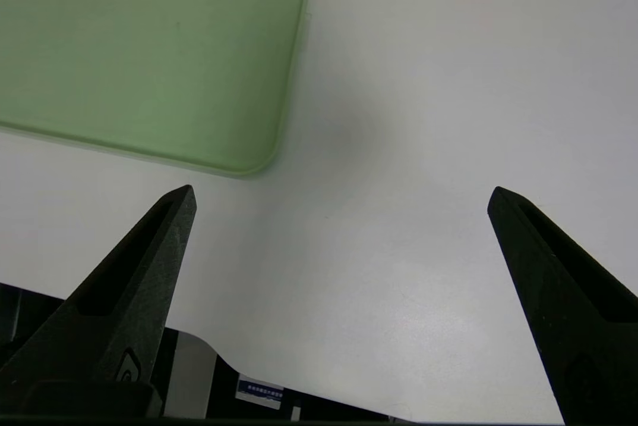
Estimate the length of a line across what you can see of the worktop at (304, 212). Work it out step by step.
True span ~ 29.3 cm
Edge pixels: (304, 38), (304, 391)
Span in pixels = 391 - 38 = 353 px
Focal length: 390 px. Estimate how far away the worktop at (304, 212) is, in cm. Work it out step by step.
Depth = focal length * true span / span in pixels = 390 * 29.3 / 353 = 32.4 cm
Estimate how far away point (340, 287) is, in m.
0.318
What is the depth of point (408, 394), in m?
0.314
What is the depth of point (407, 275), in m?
0.310
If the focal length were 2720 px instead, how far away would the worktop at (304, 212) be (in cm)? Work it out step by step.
Depth = focal length * true span / span in pixels = 2720 * 29.3 / 353 = 225.8 cm
